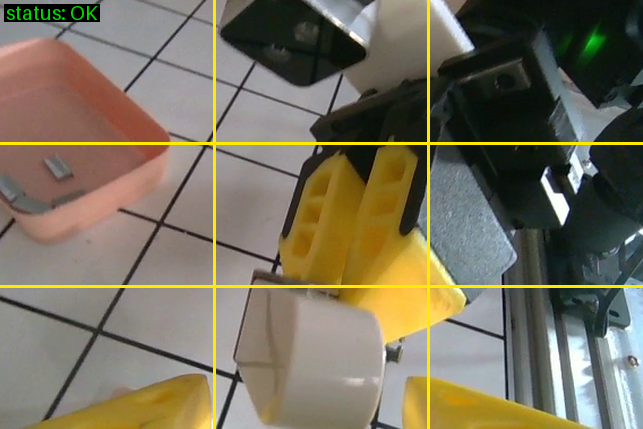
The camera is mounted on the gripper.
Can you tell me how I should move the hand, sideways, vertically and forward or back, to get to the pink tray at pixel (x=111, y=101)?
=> 170 mm to the left, 3 mm up, 336 mm forward
